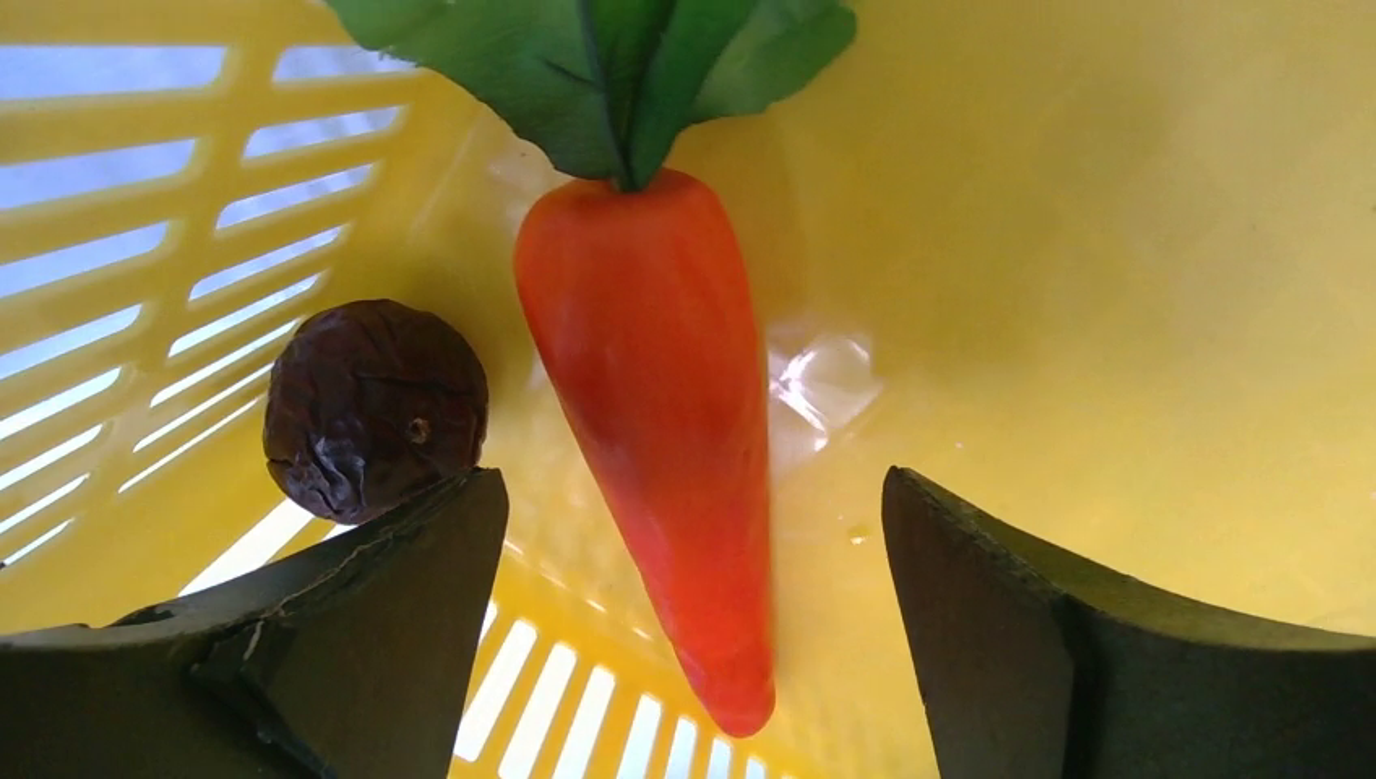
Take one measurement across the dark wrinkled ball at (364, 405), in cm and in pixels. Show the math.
True size ~ 4.9 cm
Edges: (266, 455), (473, 352)
Apparent size = sqrt((473 - 266)**2 + (455 - 352)**2) = 231 px
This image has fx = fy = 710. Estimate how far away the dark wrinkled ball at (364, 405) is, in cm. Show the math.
Distance from the camera = focal length * true size / apparent size = 710 * 4.9 / 231 = 15.1 cm
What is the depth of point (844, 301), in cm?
16.1
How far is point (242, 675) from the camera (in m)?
0.065
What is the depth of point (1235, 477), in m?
0.170
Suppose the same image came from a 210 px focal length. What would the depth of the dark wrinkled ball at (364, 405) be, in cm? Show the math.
Distance from the camera = focal length * true size / apparent size = 210 * 4.9 / 231 = 4.5 cm
